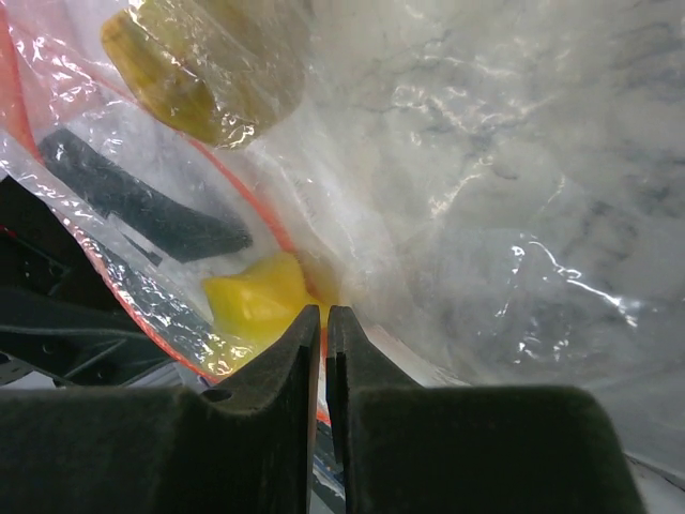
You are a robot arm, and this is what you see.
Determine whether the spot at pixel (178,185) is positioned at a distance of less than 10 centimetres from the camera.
No
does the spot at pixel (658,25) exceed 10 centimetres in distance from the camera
No
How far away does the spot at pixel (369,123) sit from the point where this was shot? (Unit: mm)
Approx. 124 millimetres
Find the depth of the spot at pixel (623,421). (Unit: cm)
Approx. 10.0 centimetres
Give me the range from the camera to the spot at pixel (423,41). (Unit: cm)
Approx. 9.8 centimetres
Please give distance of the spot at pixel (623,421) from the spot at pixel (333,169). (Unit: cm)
Approx. 11.0 centimetres
